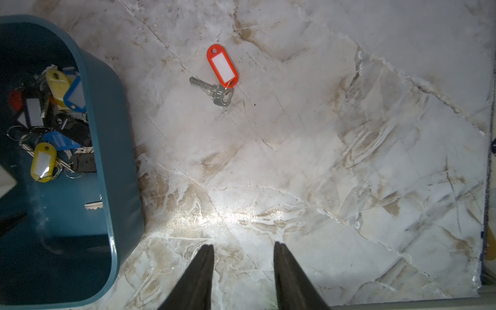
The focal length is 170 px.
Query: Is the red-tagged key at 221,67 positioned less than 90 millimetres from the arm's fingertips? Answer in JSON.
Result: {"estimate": false}
